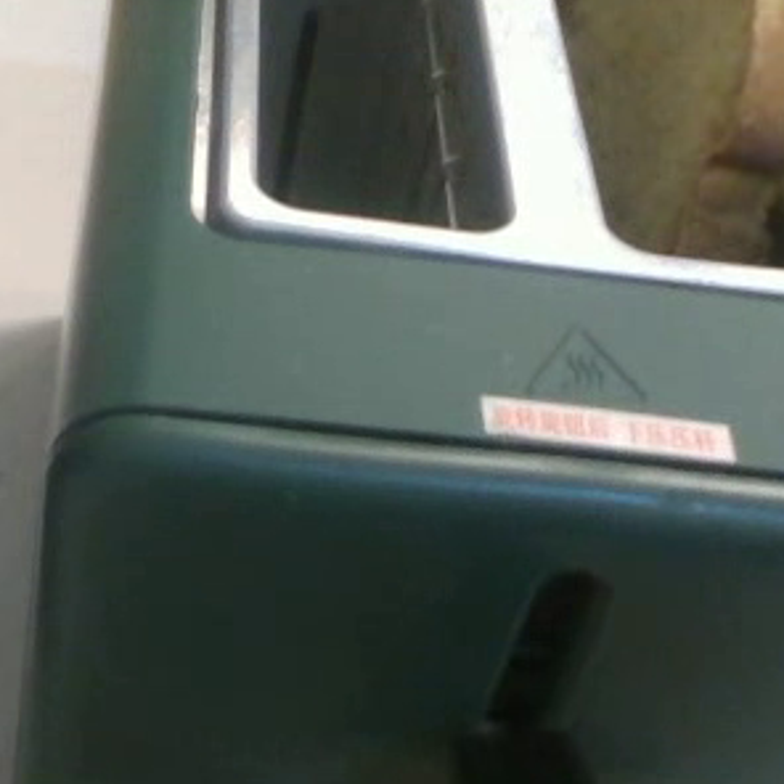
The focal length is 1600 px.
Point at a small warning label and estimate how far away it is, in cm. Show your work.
Position in the image: (512, 417)
Opposite edges: (484, 414), (733, 445)
Size in pixels = √((733 − 484)² + (445 − 414)²) = 251 px
Physical size ≈ 3.0 cm
Distance from the camera = focal length × physical size / size in pixels = 1600 × 3.0 / 251 = 19.1 cm
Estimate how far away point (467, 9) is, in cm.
25.1
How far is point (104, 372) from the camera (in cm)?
18.4
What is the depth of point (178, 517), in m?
0.181
